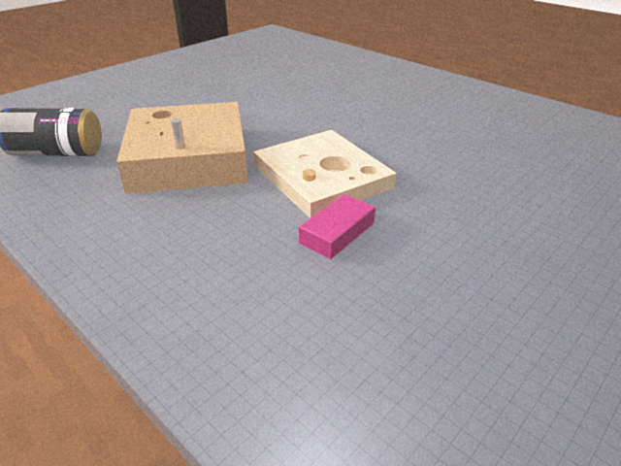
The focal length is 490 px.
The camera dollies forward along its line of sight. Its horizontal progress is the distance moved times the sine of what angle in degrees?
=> Approximately 53°
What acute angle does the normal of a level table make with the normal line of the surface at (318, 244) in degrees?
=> Approximately 90°
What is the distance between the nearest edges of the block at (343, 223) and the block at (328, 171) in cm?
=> Approximately 0.7cm
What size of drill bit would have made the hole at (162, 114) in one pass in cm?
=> Approximately 2.9cm
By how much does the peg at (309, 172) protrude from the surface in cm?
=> Approximately 0.8cm
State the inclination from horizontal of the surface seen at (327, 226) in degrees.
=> Approximately 0°
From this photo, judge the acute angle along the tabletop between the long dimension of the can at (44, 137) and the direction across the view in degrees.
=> Approximately 1°
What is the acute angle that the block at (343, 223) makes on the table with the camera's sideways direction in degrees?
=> Approximately 51°
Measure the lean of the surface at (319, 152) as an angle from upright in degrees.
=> Approximately 90°
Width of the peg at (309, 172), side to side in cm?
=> Approximately 1.7cm
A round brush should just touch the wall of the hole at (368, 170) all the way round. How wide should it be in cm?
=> Approximately 2.3cm
